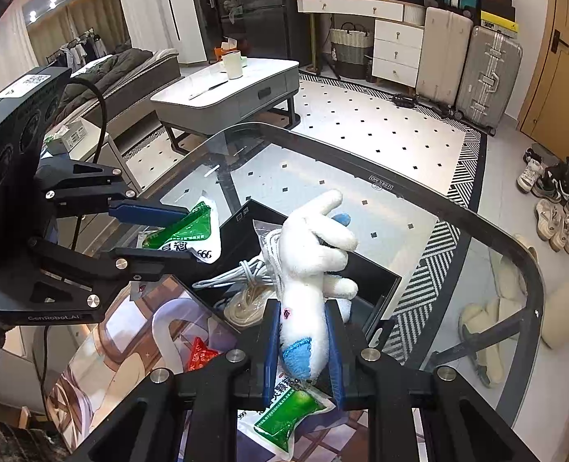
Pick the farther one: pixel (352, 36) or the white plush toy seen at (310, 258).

My answer is pixel (352, 36).

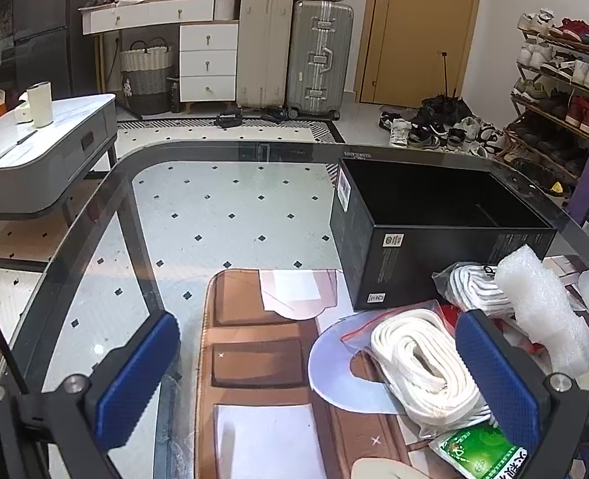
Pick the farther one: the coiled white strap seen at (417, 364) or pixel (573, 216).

My answer is pixel (573, 216).

